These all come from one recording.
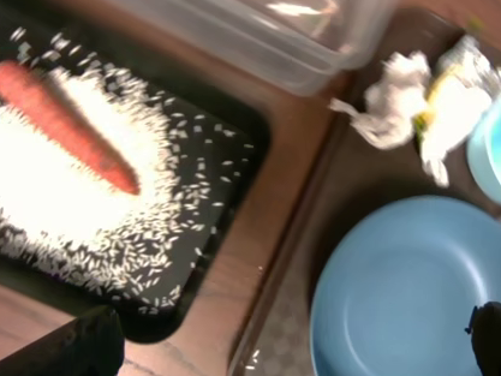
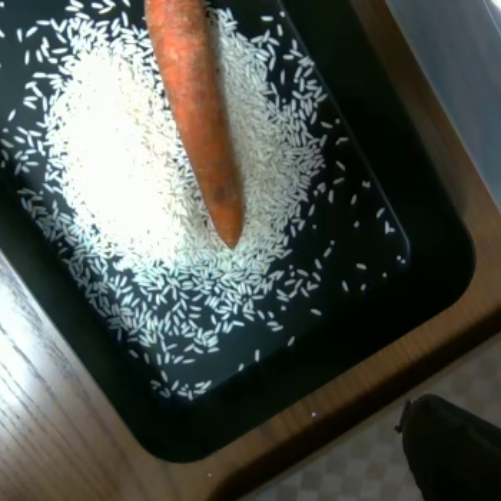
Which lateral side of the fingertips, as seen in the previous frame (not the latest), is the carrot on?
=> left
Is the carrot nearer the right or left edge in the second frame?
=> left
